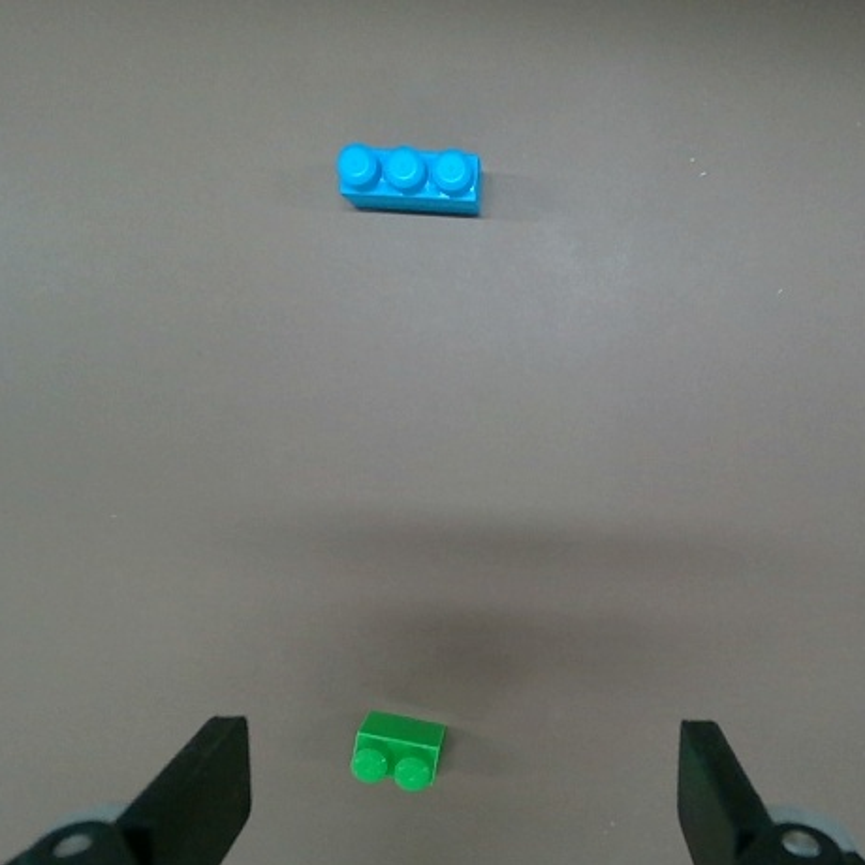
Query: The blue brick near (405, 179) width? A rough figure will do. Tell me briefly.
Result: I'd estimate 2 inches.
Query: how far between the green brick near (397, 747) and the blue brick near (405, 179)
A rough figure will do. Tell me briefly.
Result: They're about 16 inches apart.
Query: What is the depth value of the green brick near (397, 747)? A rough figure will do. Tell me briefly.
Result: Estimated at 21 inches.
